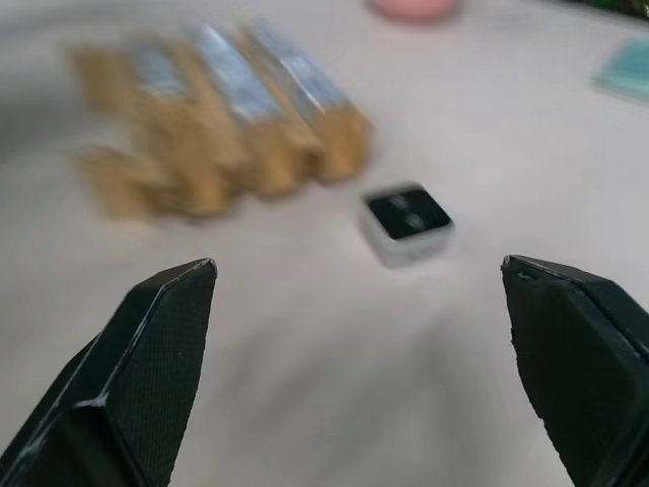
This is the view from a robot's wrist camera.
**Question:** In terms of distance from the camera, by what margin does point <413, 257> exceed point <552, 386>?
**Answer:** 0.15 m

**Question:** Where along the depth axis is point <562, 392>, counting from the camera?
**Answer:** 0.07 m

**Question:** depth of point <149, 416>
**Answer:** 0.06 m

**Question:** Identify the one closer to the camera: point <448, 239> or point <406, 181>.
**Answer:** Point <448, 239>

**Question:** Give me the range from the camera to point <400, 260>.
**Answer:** 0.23 m

